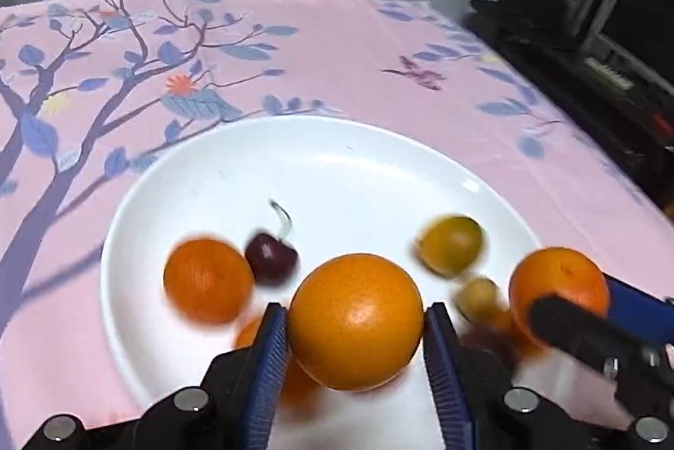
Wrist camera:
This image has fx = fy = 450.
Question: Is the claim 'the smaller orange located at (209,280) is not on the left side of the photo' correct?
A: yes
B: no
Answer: B: no

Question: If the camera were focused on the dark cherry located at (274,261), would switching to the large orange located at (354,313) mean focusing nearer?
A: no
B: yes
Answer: B: yes

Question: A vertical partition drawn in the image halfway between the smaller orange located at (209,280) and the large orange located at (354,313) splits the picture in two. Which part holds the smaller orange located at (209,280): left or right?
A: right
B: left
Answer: B: left

